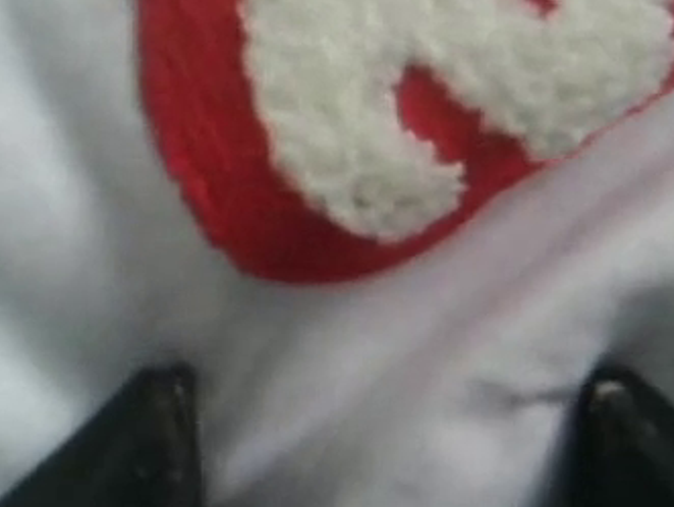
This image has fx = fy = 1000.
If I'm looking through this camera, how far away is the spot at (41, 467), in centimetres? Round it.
The spot at (41, 467) sits about 9 cm away.
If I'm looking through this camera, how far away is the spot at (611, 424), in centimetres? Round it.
The spot at (611, 424) sits about 10 cm away.
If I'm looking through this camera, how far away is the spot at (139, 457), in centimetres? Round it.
The spot at (139, 457) sits about 10 cm away.
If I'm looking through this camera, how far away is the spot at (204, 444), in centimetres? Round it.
The spot at (204, 444) sits about 11 cm away.
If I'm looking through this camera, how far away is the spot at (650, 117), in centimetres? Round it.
The spot at (650, 117) sits about 11 cm away.
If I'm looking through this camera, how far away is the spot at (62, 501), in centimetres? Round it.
The spot at (62, 501) sits about 9 cm away.
